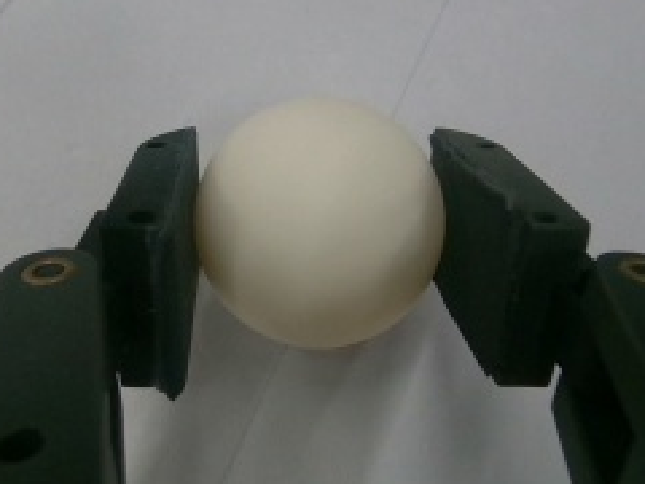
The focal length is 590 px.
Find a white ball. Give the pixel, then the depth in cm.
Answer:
[321, 221], 7.2 cm

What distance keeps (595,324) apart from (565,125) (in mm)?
80

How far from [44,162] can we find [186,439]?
0.06 m

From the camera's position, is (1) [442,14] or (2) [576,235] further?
(1) [442,14]

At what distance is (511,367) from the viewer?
0.08m

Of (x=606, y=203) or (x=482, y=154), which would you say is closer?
(x=482, y=154)

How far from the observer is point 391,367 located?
11.4 cm

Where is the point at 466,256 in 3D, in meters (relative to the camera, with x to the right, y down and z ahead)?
(0.020, 0.002, 0.085)

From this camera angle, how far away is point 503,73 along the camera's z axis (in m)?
0.14

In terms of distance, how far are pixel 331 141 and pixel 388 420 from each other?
59 millimetres

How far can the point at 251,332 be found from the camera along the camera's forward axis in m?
0.11

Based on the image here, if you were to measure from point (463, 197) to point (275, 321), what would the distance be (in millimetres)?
33

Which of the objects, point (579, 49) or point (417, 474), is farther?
point (579, 49)

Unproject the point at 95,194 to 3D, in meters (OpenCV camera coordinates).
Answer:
(-0.047, -0.010, 0.116)

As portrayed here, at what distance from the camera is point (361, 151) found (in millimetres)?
77

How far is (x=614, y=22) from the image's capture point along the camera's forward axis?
14.8 cm

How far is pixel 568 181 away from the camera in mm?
132

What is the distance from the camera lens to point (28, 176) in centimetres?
11.6
